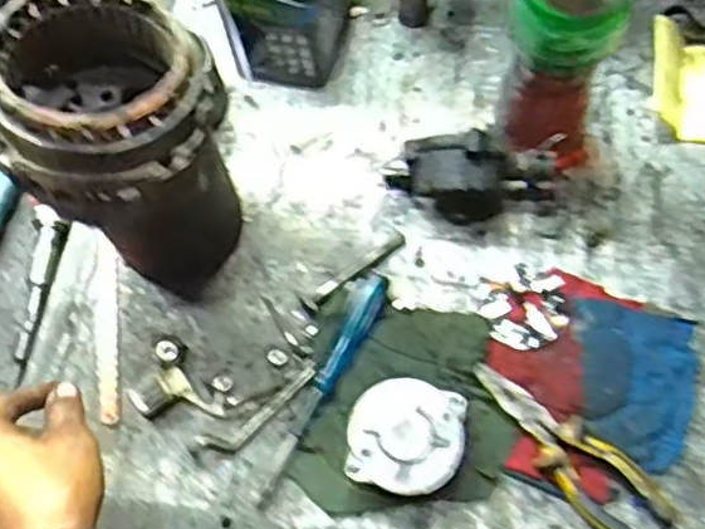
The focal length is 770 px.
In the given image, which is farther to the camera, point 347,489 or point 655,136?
point 655,136

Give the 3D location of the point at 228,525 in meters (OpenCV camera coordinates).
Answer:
(-0.093, 0.197, 0.586)

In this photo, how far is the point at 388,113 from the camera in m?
0.730

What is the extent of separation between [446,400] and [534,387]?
82 mm

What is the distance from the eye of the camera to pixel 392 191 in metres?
0.686

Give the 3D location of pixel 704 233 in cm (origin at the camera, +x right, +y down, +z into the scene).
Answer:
(30.7, -2.7, 65.6)

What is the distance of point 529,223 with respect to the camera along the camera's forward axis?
2.182 feet

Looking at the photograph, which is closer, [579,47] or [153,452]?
[579,47]

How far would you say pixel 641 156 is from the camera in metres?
0.691

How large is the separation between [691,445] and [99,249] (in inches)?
20.32

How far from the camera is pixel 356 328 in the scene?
61.5 centimetres

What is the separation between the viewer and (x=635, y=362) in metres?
0.601

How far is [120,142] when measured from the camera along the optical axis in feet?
1.469

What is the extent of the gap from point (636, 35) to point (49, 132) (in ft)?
1.883

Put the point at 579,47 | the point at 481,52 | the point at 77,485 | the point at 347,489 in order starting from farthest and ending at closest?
1. the point at 481,52
2. the point at 347,489
3. the point at 579,47
4. the point at 77,485

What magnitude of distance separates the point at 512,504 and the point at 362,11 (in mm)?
492

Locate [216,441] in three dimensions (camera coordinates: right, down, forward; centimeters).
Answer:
(-10.3, 13.6, 59.6)

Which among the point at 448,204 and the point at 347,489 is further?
the point at 448,204

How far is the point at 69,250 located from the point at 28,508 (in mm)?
304

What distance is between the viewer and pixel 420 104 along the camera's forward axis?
2.391 feet

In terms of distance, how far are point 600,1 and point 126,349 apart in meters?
0.459

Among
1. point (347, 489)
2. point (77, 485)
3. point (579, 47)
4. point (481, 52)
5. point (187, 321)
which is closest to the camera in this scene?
point (77, 485)

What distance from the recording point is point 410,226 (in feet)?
2.207
